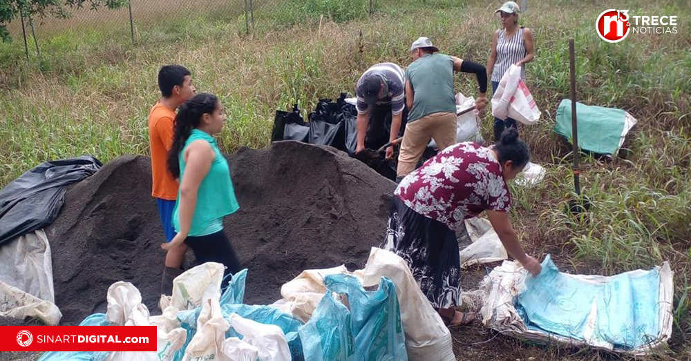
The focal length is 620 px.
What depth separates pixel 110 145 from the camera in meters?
5.86

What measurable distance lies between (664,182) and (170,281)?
3908 mm

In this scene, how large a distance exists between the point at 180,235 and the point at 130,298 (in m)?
0.38

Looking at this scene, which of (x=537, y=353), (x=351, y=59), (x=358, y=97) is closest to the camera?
(x=537, y=353)

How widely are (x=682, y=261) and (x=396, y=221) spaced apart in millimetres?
1881

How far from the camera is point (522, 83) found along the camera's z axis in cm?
535

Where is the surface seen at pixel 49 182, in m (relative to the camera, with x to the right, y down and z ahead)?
(-2.19, 0.02, 4.55)

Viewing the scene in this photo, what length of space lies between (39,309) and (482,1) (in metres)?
9.76

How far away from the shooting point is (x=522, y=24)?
8.14 meters

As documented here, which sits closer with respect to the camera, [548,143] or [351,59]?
[548,143]

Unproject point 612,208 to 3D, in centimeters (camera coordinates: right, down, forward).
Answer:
(189, 20, 436)

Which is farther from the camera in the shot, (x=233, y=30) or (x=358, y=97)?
(x=233, y=30)

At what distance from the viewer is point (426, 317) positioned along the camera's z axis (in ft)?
8.93

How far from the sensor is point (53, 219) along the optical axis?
4.32 metres

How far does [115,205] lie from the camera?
4551mm

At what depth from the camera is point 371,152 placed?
5.17m

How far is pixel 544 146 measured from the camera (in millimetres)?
5969

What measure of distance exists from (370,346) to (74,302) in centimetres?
230

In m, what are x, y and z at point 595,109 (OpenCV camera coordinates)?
(2.42, -0.69, 5.97)

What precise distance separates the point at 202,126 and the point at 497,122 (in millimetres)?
3380

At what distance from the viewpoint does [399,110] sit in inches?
198

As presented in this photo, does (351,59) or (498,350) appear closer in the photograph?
(498,350)

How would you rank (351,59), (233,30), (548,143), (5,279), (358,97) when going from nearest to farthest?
(5,279) → (358,97) → (548,143) → (351,59) → (233,30)
